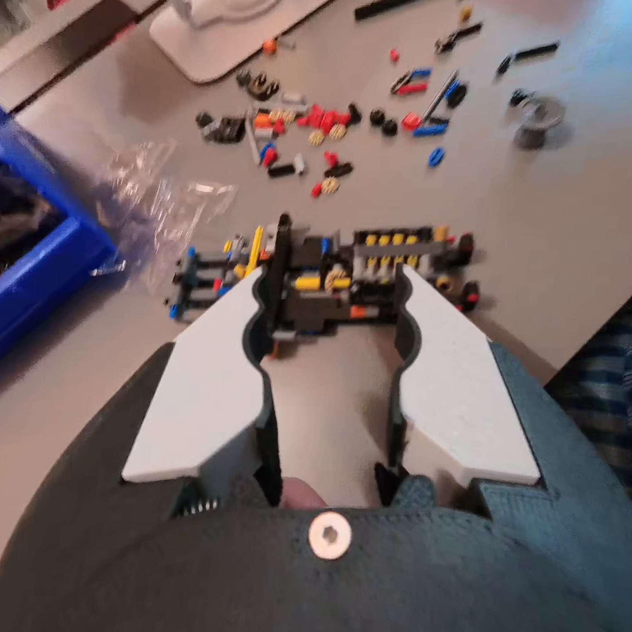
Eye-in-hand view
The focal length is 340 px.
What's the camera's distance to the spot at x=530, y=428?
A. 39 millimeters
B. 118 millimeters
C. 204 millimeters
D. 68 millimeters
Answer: D.
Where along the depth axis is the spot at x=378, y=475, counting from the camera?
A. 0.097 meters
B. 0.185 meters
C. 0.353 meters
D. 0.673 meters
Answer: B.
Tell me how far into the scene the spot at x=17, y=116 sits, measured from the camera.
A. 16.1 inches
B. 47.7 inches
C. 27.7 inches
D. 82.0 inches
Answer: A.
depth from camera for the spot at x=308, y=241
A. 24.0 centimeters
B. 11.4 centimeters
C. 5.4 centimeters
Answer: A.
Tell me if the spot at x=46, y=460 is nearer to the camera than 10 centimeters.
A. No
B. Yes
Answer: A.
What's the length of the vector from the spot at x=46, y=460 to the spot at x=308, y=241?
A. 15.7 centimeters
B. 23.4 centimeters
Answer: B.
